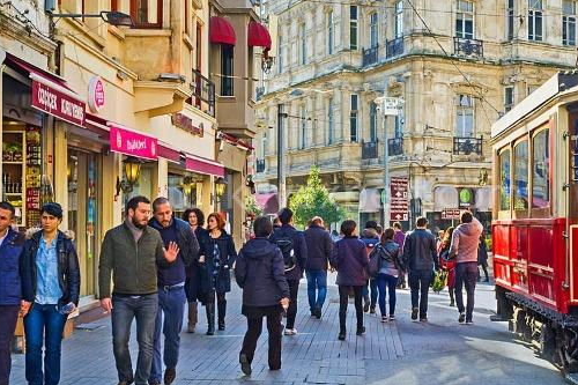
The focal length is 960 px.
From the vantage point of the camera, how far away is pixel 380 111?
38.7 m

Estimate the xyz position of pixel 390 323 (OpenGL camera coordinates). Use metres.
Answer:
(1.67, -2.16, -15.76)

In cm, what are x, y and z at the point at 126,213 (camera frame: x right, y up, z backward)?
(-151, -19, -905)

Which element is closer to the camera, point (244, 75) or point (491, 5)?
point (244, 75)

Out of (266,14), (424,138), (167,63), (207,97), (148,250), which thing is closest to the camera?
(148,250)

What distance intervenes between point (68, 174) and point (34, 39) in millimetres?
3316

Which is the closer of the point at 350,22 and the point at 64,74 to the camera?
the point at 64,74

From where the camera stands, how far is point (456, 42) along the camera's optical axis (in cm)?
4147

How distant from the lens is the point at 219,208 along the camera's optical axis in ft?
102

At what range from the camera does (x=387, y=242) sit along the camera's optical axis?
1582cm

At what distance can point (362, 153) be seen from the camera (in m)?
45.0

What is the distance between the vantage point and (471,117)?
4225 cm

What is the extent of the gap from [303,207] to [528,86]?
11.8 metres

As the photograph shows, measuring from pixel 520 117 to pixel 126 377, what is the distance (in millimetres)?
5834

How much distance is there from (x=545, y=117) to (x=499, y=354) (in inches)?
138

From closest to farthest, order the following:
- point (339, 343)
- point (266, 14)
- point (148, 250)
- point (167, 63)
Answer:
point (148, 250) < point (339, 343) < point (167, 63) < point (266, 14)

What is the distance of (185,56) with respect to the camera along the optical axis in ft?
71.2

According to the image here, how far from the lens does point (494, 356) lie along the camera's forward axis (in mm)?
11926

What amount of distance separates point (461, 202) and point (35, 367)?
34.3 metres

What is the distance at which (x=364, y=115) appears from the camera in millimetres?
44755

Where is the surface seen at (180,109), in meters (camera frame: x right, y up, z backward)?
(-2.24, 1.73, -20.12)

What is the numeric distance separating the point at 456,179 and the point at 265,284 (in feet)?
106

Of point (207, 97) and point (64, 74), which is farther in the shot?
point (207, 97)
